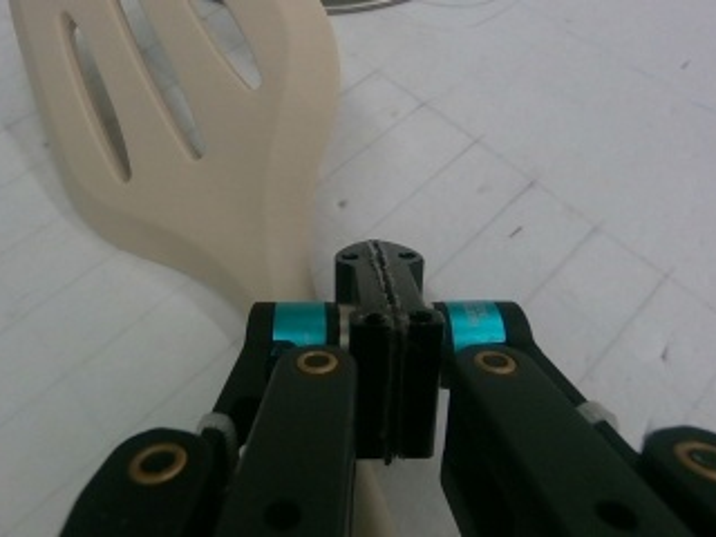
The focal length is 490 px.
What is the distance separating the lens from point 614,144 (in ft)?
0.464

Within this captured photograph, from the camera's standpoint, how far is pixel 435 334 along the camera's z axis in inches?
2.97

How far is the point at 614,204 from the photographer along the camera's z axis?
0.433ft

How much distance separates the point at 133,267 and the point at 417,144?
8.3cm

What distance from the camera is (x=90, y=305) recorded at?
0.111 meters

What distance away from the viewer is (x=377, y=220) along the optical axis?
0.126 meters

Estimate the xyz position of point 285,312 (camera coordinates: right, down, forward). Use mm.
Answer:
(-12, 7, 79)

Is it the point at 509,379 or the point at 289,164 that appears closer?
the point at 509,379

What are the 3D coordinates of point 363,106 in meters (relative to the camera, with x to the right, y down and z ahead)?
(0.001, -0.048, 0.144)

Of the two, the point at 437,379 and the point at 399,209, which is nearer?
the point at 437,379

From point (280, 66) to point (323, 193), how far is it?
45 mm

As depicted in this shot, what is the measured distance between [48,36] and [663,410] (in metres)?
0.156

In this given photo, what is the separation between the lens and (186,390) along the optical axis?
0.103 meters

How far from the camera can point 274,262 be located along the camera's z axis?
3.58 inches

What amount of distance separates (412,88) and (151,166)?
86 mm

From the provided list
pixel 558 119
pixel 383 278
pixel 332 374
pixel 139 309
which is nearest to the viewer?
pixel 332 374

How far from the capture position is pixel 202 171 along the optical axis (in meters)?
0.092

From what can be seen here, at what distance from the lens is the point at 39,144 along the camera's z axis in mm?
132

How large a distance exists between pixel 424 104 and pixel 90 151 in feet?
0.302

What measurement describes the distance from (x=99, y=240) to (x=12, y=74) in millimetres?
73

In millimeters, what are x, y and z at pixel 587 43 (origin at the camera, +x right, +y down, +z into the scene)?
(74, -73, 161)

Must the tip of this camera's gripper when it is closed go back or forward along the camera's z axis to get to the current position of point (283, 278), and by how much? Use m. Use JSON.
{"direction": "back", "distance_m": 0.021}

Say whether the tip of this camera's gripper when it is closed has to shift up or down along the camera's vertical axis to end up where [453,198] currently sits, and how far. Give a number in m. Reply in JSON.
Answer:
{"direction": "up", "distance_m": 0.025}

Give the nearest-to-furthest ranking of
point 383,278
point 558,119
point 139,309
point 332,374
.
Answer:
point 332,374, point 383,278, point 139,309, point 558,119

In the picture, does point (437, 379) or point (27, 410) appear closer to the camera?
point (437, 379)

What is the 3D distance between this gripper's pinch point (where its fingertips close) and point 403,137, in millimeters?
52

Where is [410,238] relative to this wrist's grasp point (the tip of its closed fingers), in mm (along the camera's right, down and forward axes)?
(12, -14, 11)
